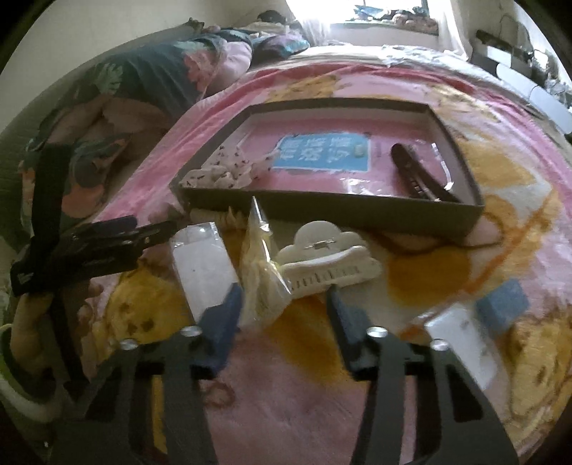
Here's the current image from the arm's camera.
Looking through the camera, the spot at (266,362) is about 12.0 cm away.
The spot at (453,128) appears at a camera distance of 24.2 cm.
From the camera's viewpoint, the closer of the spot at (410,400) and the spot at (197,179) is the spot at (410,400).
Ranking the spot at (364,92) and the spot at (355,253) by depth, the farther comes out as the spot at (364,92).
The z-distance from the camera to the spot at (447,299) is 11.8 cm.
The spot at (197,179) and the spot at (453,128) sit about 38.2 cm from each other.
